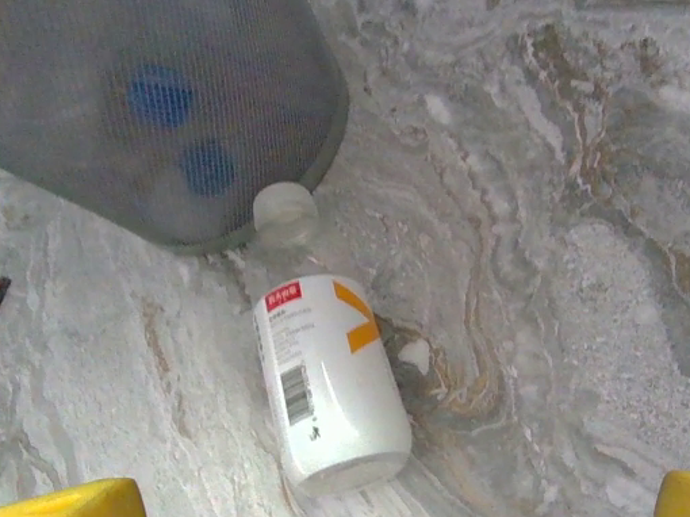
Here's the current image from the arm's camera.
Q1. Give the sideways direction in the photo in which the white bottle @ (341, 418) must be moved to align with the gripper.
A1. right

Q2. Is the straight-line distance from the robot's fingertips to the orange label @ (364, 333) at most 0.08 meters? Write 1 for yes and 0 for no.
A2. 0

Q3. Ignoring left and right, is the orange label up or down from the white bottle in the picture?
A3. up

